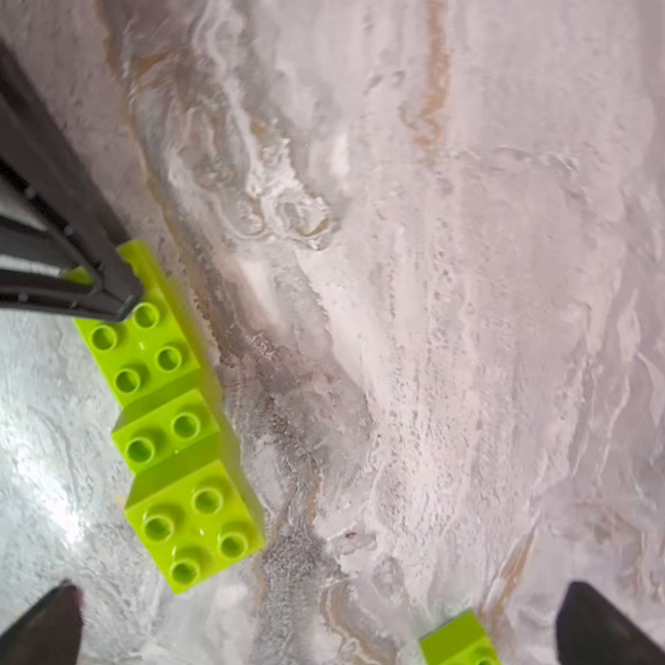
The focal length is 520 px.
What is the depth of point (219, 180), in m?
0.215
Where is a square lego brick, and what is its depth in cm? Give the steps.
Pixel: (196, 514)
Edge pixels: (168, 459), (226, 567)
Apparent size = sqrt((226 - 168)^2 + (567 - 459)^2) = 123 px
Physical size ≈ 3.6 cm
Distance from the camera = focal length * physical size / apparent size = 520 * 3.6 / 123 = 15.2 cm
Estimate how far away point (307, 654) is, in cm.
25.4
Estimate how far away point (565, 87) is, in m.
0.229
